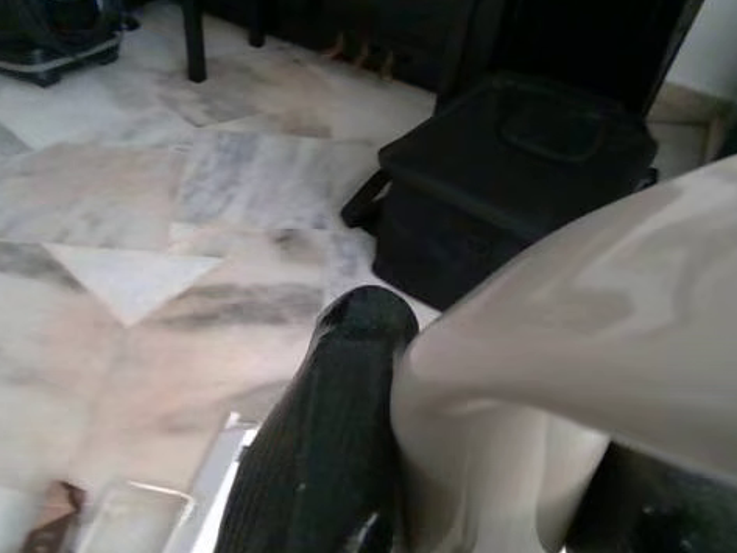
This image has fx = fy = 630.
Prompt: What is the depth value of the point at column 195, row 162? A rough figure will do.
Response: 132 centimeters

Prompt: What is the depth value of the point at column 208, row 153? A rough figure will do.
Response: 135 centimeters

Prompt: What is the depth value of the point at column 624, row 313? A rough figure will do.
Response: 7 centimeters

